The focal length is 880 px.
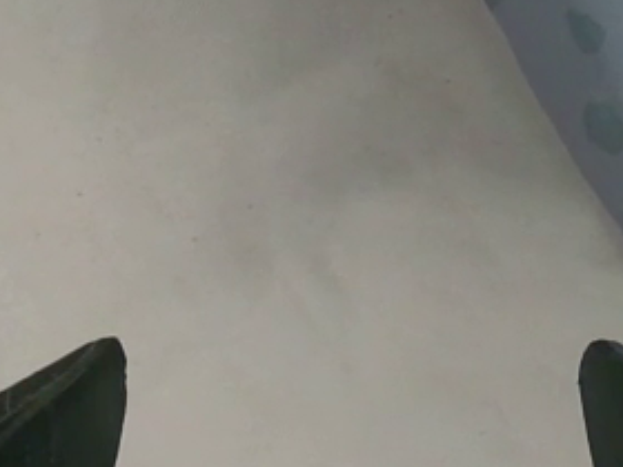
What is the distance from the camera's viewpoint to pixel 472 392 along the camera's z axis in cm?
21.7

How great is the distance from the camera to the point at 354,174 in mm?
175

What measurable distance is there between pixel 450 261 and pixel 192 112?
6.2 cm

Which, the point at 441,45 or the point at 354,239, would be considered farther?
the point at 354,239

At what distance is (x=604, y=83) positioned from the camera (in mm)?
149

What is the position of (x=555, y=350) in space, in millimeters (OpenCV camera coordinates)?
(56, 27, 197)

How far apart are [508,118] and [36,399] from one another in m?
0.090

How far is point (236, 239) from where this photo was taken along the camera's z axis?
20.0 cm

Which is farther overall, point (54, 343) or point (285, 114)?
point (54, 343)

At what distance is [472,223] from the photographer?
175 millimetres

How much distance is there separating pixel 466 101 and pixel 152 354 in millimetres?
129

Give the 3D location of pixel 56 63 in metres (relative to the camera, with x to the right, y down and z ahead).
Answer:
(-0.051, -0.034, 0.178)

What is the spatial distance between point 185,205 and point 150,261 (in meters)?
0.025

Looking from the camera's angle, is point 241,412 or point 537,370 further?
point 241,412

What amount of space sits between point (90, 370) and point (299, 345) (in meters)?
0.099

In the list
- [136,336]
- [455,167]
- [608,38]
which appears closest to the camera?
[608,38]

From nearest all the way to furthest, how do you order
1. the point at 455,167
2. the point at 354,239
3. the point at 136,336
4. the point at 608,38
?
1. the point at 608,38
2. the point at 455,167
3. the point at 354,239
4. the point at 136,336

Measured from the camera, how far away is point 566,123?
157 millimetres

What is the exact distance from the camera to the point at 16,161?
202 millimetres

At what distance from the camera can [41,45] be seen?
0.176m

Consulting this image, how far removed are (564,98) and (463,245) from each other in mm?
40

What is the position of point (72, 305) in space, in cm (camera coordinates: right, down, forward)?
(-6.4, 1.9, 23.8)

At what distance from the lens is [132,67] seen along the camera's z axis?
17.3 cm
